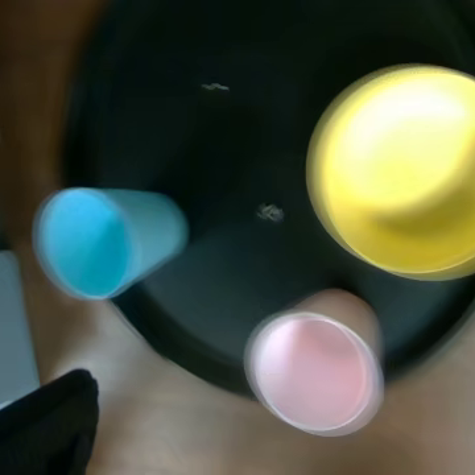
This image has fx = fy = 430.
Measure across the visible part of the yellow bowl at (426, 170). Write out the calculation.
True size ≈ 12.6 cm
Edge pixels: (378, 266), (472, 78)
Size in pixels = √((472 - 378)² + (266 - 78)²) = 210 px
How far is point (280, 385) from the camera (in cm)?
27.6
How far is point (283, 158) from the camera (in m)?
0.325
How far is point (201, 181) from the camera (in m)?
0.351
